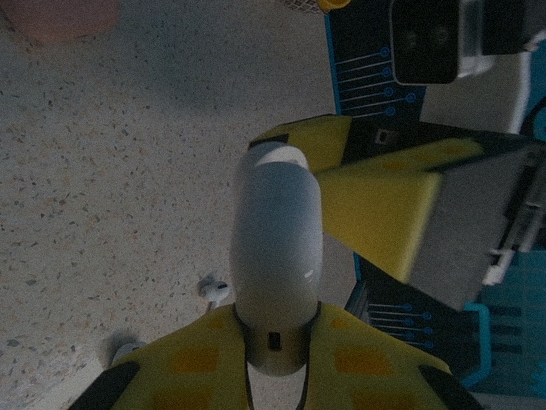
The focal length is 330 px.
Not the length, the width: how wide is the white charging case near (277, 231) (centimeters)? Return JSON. {"estimate_cm": 2.0}
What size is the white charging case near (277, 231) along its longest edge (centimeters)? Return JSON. {"estimate_cm": 6.1}
